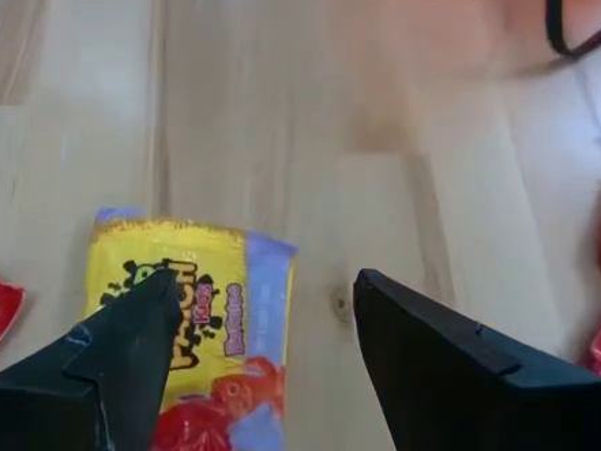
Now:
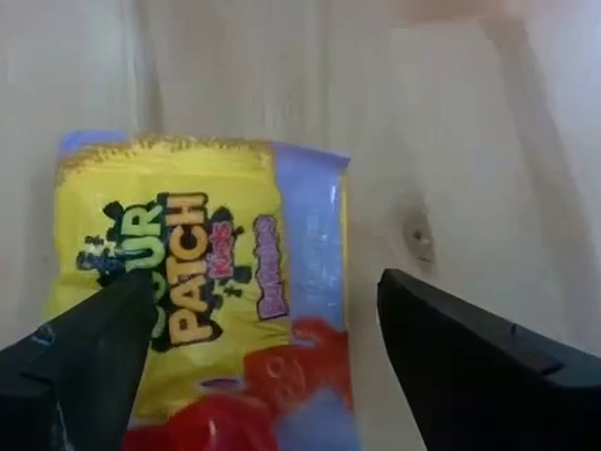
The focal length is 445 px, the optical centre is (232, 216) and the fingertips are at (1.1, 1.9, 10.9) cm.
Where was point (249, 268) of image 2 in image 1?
[221, 318]
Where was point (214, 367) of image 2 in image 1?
[191, 386]
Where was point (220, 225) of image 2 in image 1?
[203, 286]
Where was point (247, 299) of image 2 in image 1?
[217, 339]
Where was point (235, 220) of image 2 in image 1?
[214, 283]
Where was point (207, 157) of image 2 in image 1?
[199, 235]
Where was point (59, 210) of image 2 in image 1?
[91, 261]
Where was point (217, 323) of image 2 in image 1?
[195, 355]
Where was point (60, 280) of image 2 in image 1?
[86, 312]
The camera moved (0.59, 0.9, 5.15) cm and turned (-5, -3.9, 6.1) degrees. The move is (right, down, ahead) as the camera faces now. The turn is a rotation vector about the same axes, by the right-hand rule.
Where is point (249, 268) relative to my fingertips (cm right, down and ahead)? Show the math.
Same point in image 1: (221, 318)
Lens distortion: small
With the camera's turn undone = (221, 318) rotated by (5, 3.9, -6.1) degrees = (260, 277)
Disparity in x = 260 - 249 = 11 px
Pixels from centre = 260 - 232 = 28 px
Depth = (focal length · move right - pixels from centre · move ahead) / disparity = (445 · 0.59 - 28 · 5.15) / 11 = (262.55 - 144.2) / 11 = 118.35 / 11 = 10.8 cm
Right of the camera = (x - centre x) · depth / focal length = (249 - 232) · 10.8 / 445 = 0.4 cm
Down from the camera = (y - centre y) · depth / focal length = (268 - 216) · 10.8 / 445 = 1.3 cm
From the fingertips = (right, down, depth) - fingertips = (0.4, 1.3, 10.8) - (1.1, 1.9, 10.9) = (-0.7, -0.6, -0.1) cm
If I closed now, would that point be between the fingertips? yes
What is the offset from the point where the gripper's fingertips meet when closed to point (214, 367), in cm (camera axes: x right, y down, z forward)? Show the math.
Same point in image 1: (191, 386)
Lens distortion: small, but the parallax is too slight for a reliable depth
Estimated depth ≈ 10.3 cm
Right of the camera = (x - centre x) · depth / focal length = (214 - 232) · 10.3 / 445 = -0.4 cm
Down from the camera = (y - centre y) · depth / focal length = (367 - 216) · 10.3 / 445 = 3.5 cm
From the fingertips = (right, down, depth) - fingertips = (-0.4, 3.5, 10.3) - (1.1, 1.9, 10.9) = (-1.5, 1.6, -0.6) cm
If I closed now, would that point be between the fingertips? maybe
